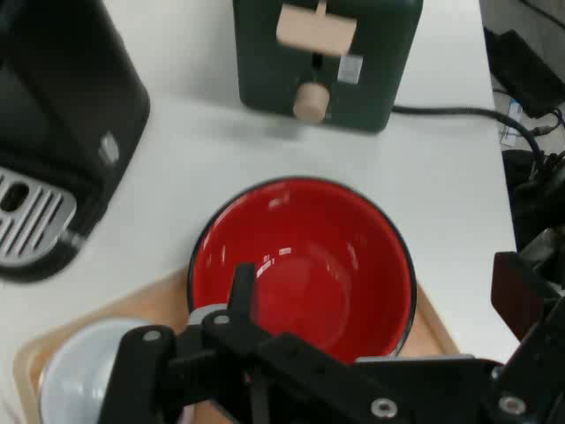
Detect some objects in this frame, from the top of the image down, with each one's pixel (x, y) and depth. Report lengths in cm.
- green toaster: [338, 63], 39.5 cm
- black coffee machine: [74, 106], 35.8 cm
- red bowl: [334, 273], 41.1 cm
- wooden tray: [163, 302], 41.1 cm
- white bowl: [73, 384], 35.4 cm

